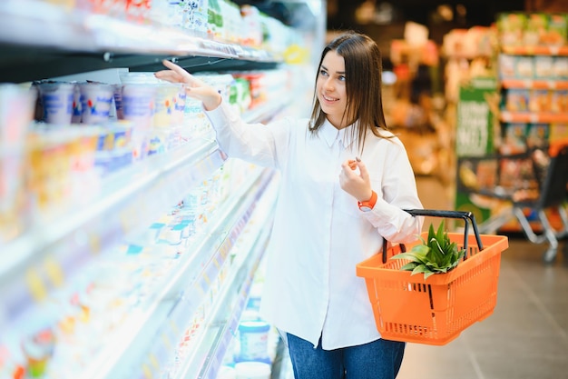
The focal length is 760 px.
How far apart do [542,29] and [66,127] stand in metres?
7.58

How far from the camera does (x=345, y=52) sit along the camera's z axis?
92.0 inches

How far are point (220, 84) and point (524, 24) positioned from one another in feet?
20.2

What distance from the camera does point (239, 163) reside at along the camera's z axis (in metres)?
3.40

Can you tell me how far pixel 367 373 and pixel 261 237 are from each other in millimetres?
1693

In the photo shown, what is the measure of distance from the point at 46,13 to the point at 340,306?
1.60 meters

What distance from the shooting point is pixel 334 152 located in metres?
2.47

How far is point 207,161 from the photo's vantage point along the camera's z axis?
216 cm

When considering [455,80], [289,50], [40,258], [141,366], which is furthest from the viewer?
[455,80]

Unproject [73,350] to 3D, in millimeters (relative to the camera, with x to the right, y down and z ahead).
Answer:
(-392, 299, 1416)

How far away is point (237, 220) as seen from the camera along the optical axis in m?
2.89

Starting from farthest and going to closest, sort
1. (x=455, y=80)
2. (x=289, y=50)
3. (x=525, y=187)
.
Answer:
1. (x=455, y=80)
2. (x=525, y=187)
3. (x=289, y=50)

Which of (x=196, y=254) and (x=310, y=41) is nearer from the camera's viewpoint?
(x=196, y=254)

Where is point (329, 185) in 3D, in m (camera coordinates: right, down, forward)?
(0.15, -0.01, 2.42)

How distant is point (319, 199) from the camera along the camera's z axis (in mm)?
2441

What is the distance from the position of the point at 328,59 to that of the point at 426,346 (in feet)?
9.58

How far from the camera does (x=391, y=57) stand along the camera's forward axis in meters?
17.3

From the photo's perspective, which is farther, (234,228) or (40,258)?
(234,228)

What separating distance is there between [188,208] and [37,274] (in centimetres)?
132

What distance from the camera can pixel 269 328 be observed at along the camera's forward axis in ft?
12.0

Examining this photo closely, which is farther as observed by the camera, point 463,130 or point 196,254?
point 463,130

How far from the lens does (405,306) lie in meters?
2.23

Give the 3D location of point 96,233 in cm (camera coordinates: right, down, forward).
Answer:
(-30, 7, 120)
